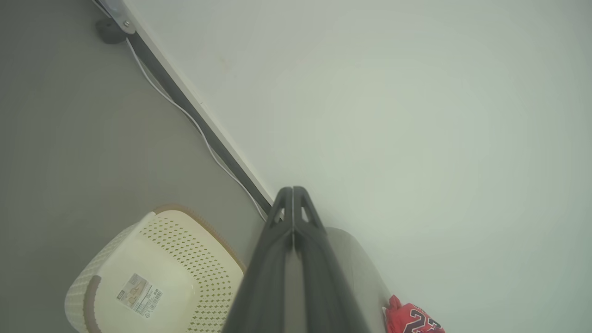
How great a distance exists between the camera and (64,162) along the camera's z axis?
1.316 ft

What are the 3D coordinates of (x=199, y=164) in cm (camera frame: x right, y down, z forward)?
(-30.9, -3.5, 70.0)

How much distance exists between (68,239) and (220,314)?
1.045ft

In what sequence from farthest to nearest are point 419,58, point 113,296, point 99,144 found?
1. point 419,58
2. point 99,144
3. point 113,296

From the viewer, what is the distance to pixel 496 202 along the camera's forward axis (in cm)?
72.7

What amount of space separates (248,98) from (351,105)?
0.29 m

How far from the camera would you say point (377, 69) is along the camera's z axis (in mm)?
558

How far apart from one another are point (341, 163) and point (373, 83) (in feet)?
0.87

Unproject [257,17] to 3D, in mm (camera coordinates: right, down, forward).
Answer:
(-97, -376, 529)

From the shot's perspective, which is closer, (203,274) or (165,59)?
(203,274)

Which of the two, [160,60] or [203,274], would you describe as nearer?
[203,274]

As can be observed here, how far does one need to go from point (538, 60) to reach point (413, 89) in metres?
0.27

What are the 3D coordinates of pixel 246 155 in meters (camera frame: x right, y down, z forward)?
(-0.179, -0.071, 0.787)

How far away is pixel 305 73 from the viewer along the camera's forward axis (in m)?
0.59

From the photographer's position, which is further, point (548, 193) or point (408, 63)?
point (548, 193)

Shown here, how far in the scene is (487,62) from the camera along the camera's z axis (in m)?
0.50

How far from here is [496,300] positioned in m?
1.05

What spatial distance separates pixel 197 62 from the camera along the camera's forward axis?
0.62 metres

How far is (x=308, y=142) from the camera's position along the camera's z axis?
0.72 meters

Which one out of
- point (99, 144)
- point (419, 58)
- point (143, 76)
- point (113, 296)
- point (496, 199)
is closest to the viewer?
point (113, 296)

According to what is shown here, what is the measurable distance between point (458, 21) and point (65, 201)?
0.86m

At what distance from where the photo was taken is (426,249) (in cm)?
92.7

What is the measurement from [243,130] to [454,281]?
3.761 ft
